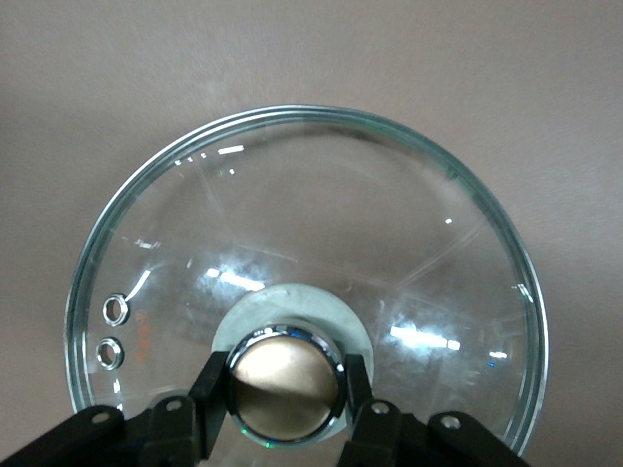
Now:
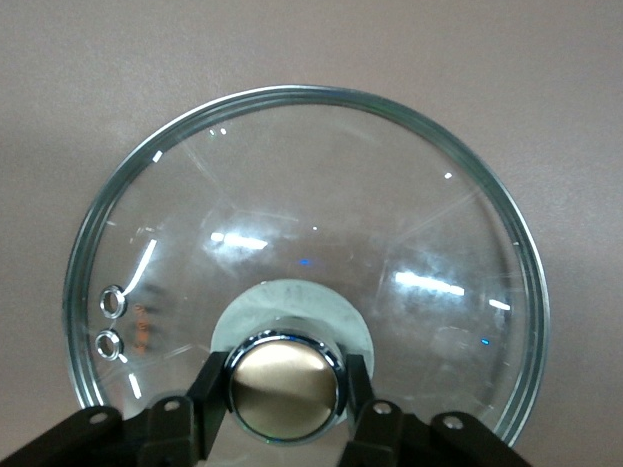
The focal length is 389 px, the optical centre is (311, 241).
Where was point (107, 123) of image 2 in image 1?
[202, 81]
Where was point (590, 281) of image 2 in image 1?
[614, 241]
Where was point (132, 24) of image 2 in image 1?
out of view
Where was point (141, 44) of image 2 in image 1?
[235, 13]
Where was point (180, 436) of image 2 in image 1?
on the gripper
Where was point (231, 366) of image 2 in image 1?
moved
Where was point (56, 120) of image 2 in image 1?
[158, 77]
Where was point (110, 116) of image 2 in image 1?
[204, 75]
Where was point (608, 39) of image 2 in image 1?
out of view
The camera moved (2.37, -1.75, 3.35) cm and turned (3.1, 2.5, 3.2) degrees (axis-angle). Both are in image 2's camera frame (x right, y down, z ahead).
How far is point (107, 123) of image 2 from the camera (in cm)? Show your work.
Match in image 1: (202, 81)
Lens distortion: small
Without the rotation = (202, 81) rotated by (-3.1, -2.5, -3.2) degrees = (178, 110)
Parallax in x = 178 − 107 = 71 px
Pixels from centre = 178 − 311 = -133 px
Depth = (focal length × move right − pixels from centre × move ahead) ÷ parallax = (389 × 2.37 − (-133) × 3.35) ÷ 71 = (921.93 − (-445.55)) ÷ 71 = 1367.48 ÷ 71 = 19.3 cm
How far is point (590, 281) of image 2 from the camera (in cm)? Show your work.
Match in image 1: (614, 241)
Lens distortion: small
Without the rotation = (614, 241) rotated by (-3.1, -2.5, -3.2) degrees = (588, 246)
Parallax in y = 246 − 281 = -35 px
Pixels from centre = 246 − 241 = 5 px
Depth = (focal length × move down − pixels from centre × move ahead) ÷ parallax = (389 × (-1.75) − 5 × 3.35) ÷ (-35) = (-680.75 − 16.75) ÷ (-35) = -697.5 ÷ (-35) = 19.9 cm
